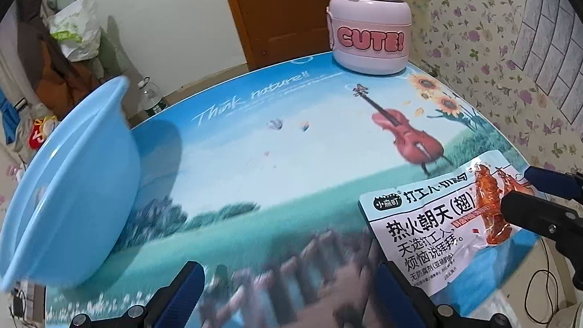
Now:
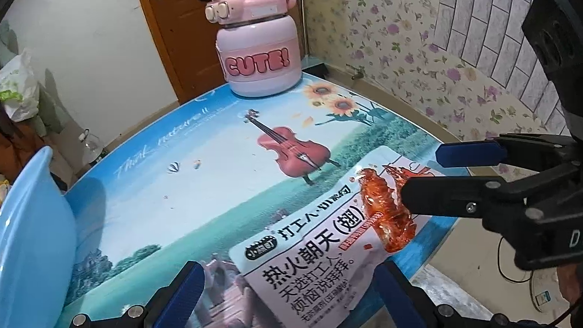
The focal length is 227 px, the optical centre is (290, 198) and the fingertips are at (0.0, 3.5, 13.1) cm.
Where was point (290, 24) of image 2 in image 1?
[407, 10]
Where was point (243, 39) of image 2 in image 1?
[362, 13]
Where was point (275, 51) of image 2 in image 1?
[392, 33]
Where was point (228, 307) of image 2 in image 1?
[342, 287]
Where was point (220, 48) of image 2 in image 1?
[333, 15]
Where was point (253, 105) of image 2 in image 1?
[359, 80]
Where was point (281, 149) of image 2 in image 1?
[397, 132]
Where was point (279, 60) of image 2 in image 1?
[395, 42]
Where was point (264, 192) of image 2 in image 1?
[381, 173]
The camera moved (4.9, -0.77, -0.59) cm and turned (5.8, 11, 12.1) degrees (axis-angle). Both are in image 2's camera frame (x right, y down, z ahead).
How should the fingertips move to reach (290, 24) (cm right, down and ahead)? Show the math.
Match in image 1: (407, 10)
Lens distortion: too large to triangulate
Depth by eye ~ 21.4 cm
Right of the camera ~ 0.0 cm
Down from the camera ~ -20.9 cm
Offset = (right, down, depth) - fingertips = (0.0, -20.9, 21.4) - (0.0, 3.5, 13.1) = (0.0, -24.4, 8.3) cm
Between the fingers? no
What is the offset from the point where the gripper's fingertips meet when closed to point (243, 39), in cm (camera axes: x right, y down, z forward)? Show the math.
Match in image 1: (362, 13)
Lens distortion: too large to triangulate
Depth by eye ~ 19.5 cm
Right of the camera ~ -4.9 cm
Down from the camera ~ -16.9 cm
Offset = (right, down, depth) - fingertips = (-4.9, -16.9, 19.5) - (0.0, 3.5, 13.1) = (-4.9, -20.4, 6.4) cm
Between the fingers? no
